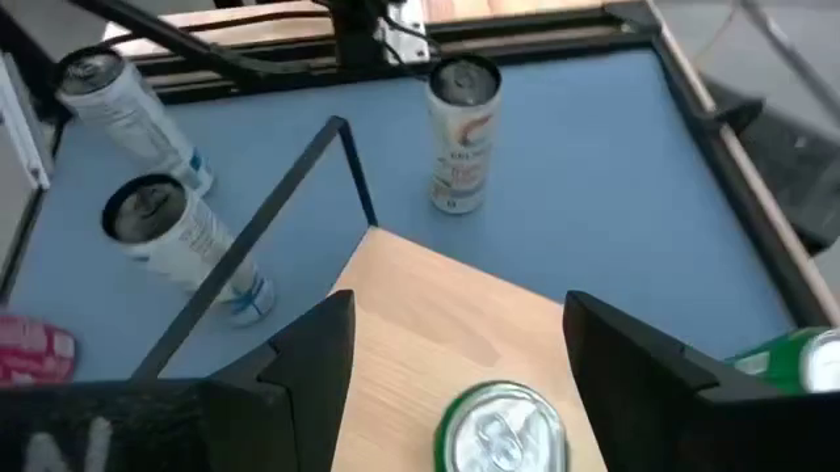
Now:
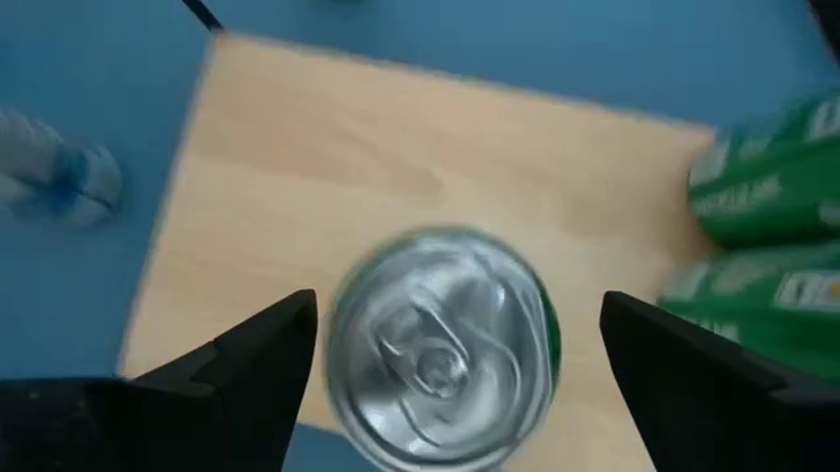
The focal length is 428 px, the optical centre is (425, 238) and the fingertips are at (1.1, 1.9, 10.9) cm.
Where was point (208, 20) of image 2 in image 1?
[371, 219]
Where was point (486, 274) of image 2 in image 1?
[539, 411]
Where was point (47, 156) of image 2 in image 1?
[250, 279]
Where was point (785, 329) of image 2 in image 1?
out of view
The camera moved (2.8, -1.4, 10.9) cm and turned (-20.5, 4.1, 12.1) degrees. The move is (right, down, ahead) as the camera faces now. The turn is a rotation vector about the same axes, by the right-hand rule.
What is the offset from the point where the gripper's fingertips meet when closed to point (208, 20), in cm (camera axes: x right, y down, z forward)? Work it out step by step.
Match in image 1: (371, 219)
Lens distortion: small
Corrected for the turn = (371, 219) rotated by (20.5, -4.1, -12.1) degrees = (313, 73)
Disparity in x = 313 - 208 = 105 px
Pixels from centre = 313 - 425 = -112 px
Depth = (focal length * move right - pixels from centre * move ahead) / disparity = (428 * 2.8 - (-112) * 10.9) / 105 = (1198.4 - (-1220.8)) / 105 = 2419.2 / 105 = 23.0 cm
Right of the camera ~ -11.8 cm
Down from the camera ~ -11.9 cm
Offset = (right, down, depth) - fingertips = (-11.8, -11.9, 23.0) - (1.1, 1.9, 10.9) = (-12.9, -13.8, 12.1) cm
Between the fingers? no
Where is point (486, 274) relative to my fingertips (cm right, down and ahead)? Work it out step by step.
Match in image 1: (539, 411)
Lens distortion: small
Corrected for the turn = (539, 411) rotated by (20.5, -4.1, -12.1) degrees = (516, 227)
Disparity in y = 227 - 274 = -47 px
Pixels from centre = 227 - 238 = -11 px
Depth = (focal length * move down - pixels from centre * move ahead) / disparity = (428 * (-1.4) - (-11) * 10.9) / (-47) = (-599.2 - (-119.9)) / (-47) = -479.3 / (-47) = 10.2 cm
Right of the camera = (x - centre x) * depth / focal length = (486 - 425) * 10.2 / 428 = 1.5 cm
Down from the camera = (y - centre y) * depth / focal length = (274 - 238) * 10.2 / 428 = 0.9 cm
Offset = (right, down, depth) - fingertips = (1.5, 0.9, 10.2) - (1.1, 1.9, 10.9) = (0.4, -1.0, -0.7) cm
Between the fingers? maybe
